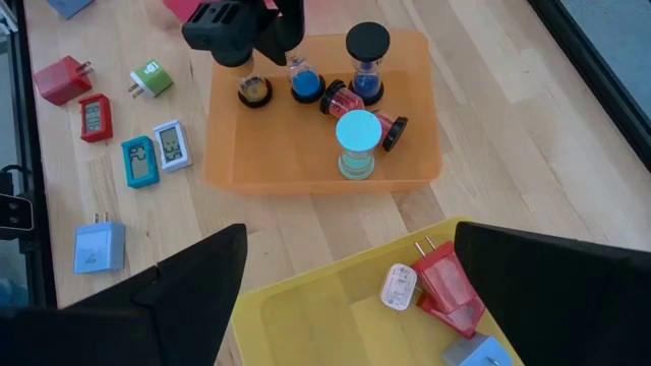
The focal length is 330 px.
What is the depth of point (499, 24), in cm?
45.6
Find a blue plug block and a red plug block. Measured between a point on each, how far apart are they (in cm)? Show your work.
Blue plug block: at (98, 237), depth: about 38.4 cm
Red plug block: at (62, 79), depth: about 45.1 cm
Gap across the image: about 22.7 cm
Depth gap = 45.1 - 38.4 = 6.7 cm
Total distance = sqrt(gap across the image^2 + depth gap^2) = sqrt(22.7^2 + 6.7^2) = 23.7 cm
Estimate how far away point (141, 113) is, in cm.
45.7
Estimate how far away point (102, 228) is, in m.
0.387
